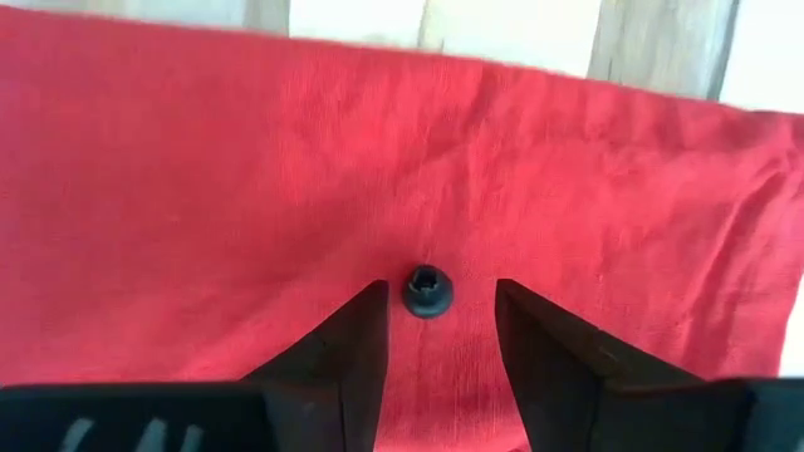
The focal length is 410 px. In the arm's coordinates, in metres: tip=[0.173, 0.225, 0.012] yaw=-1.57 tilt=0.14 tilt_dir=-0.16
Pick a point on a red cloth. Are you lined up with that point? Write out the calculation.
Red cloth: at (189, 176)
Where the gripper would land: (447, 289)
Gap right in the image ≈ -0.069 m
Gap up in the image ≈ 0.031 m
Image right, in the arm's axes = (cos(yaw), sin(yaw)) = (cos(-1.57), sin(-1.57)) = (0.001, -1.000)
Image up, in the arm's axes = (-sin(yaw), cos(yaw)) = (1.000, 0.001)
Move = gap right × image right + gap up × image up = -0.069 × (0.001, -1.000) + 0.031 × (1.000, 0.001) = (0.031, 0.069) m
Goal = tip + move = (0.173, 0.225) + (0.031, 0.069) = (0.204, 0.294) m
Length of the move = √(0.031² + 0.069²) = 0.076 m
Lined up (within 0.02 m)? 0.076 ≥ 0.02, so no
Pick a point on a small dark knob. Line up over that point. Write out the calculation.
Small dark knob: at (426, 290)
Where the gripper would land: (447, 289)
Gap right in the image ≈ -0.006 m
Gap up in the image ≈ 0.000 m
Image right, in the arm's axes = (cos(yaw), sin(yaw)) = (cos(-1.57), sin(-1.57)) = (0.001, -1.000)
Image up, in the arm's axes = (-sin(yaw), cos(yaw)) = (1.000, 0.001)
Move = gap right × image right + gap up × image up = -0.006 × (0.001, -1.000) + 0.000 × (1.000, 0.001) = (0.000, 0.006) m
Goal = tip + move = (0.173, 0.225) + (0.000, 0.006) = (0.173, 0.231) m
Length of the move = √(0.000² + 0.006²) = 0.006 m
Lined up before moving (within 0.02 m)? 0.006 < 0.02, so yes
